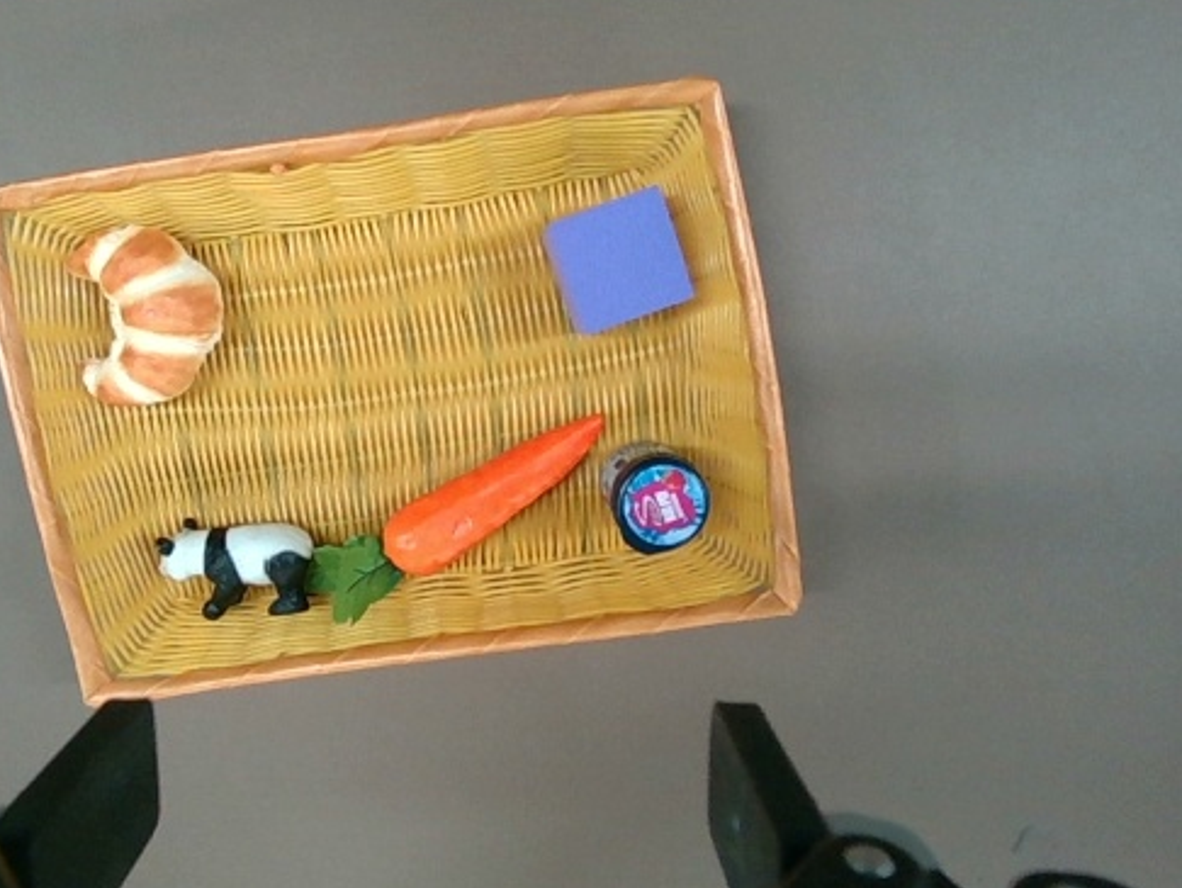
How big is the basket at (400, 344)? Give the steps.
Real span ≈ 39.6 cm
Edges: (23, 459), (770, 339)
Apparent span = √((770 − 23)² + (459 − 339)²) = 757 px
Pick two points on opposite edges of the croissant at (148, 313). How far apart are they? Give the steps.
Real span ≈ 9.5 cm
Edges: (138, 227), (160, 401)
Apparent span = √((160 − 138)² + (401 − 227)²) = 175 px
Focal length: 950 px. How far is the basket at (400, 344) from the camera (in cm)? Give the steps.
Depth = focal length × real span ÷ apparent span = 950 × 39.6 ÷ 757 = 49.7 cm
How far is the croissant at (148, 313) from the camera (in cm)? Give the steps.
Depth = focal length × real span ÷ apparent span = 950 × 9.5 ÷ 175 = 51.6 cm
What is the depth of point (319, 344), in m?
0.550
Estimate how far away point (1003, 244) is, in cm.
54.2
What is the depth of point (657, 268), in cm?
48.0
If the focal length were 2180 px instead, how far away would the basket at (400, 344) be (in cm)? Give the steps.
Depth = focal length × real span ÷ apparent span = 2180 × 39.6 ÷ 757 = 114.0 cm
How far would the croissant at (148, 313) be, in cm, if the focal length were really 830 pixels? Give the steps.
Depth = focal length × real span ÷ apparent span = 830 × 9.5 ÷ 175 = 45.1 cm
